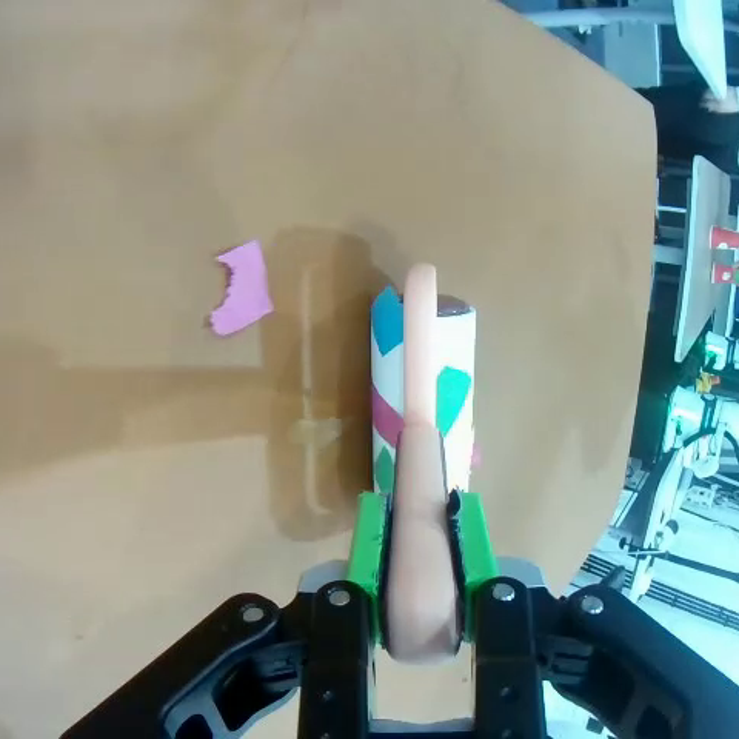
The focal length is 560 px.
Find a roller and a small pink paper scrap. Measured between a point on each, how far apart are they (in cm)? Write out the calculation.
Roller: at (424, 387), depth ≈ 17.0 cm
Small pink paper scrap: at (239, 291), depth ≈ 18.3 cm
Gap in the image plane ≈ 7.1 cm
Depth gap = 18.3 - 17.0 = 1.3 cm
Total distance = √(gap in the image plane² + depth gap²) = √(7.1² + 1.3²) = 7.2 cm
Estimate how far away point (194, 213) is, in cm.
16.2
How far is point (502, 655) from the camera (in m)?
0.09
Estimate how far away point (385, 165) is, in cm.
23.0
